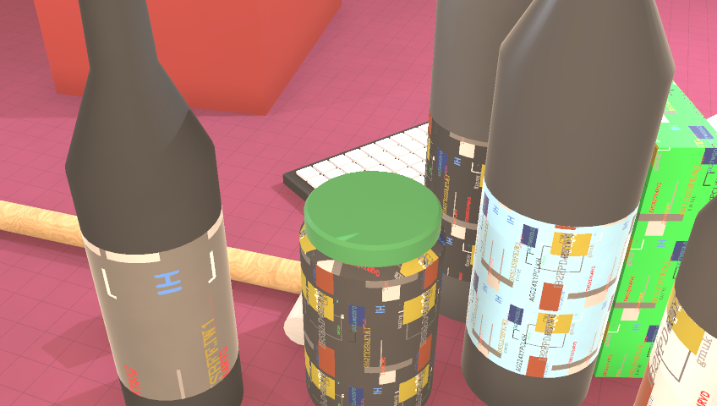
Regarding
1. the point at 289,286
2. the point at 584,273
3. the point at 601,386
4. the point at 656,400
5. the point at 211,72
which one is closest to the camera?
the point at 656,400

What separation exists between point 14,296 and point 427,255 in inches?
13.80

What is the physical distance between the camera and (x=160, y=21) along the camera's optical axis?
78.1 centimetres

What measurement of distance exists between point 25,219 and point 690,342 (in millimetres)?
518

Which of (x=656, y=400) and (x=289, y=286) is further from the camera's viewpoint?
(x=289, y=286)

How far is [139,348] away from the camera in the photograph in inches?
16.06

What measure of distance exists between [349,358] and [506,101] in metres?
0.172

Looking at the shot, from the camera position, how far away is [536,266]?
403 millimetres

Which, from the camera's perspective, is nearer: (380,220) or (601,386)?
(380,220)

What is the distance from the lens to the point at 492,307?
1.439 feet

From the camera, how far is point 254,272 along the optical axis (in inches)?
22.11

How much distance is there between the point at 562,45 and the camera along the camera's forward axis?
0.343 metres

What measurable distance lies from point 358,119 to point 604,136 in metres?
0.480

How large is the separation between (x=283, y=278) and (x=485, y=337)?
0.565 ft

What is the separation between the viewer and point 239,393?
1.555 ft

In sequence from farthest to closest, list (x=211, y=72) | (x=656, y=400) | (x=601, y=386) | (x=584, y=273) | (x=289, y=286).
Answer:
1. (x=211, y=72)
2. (x=289, y=286)
3. (x=601, y=386)
4. (x=584, y=273)
5. (x=656, y=400)

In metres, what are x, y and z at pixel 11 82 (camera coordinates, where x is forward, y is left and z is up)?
(0.887, 0.425, 0.147)

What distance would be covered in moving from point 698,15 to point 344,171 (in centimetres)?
71.6

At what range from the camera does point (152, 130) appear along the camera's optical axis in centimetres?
34.7

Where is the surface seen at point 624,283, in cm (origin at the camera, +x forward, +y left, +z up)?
(45.2, -16.6, -5.0)

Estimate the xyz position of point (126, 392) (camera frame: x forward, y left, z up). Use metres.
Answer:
(0.443, 0.142, -0.115)

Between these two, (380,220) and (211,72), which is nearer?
(380,220)

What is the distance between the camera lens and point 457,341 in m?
0.529
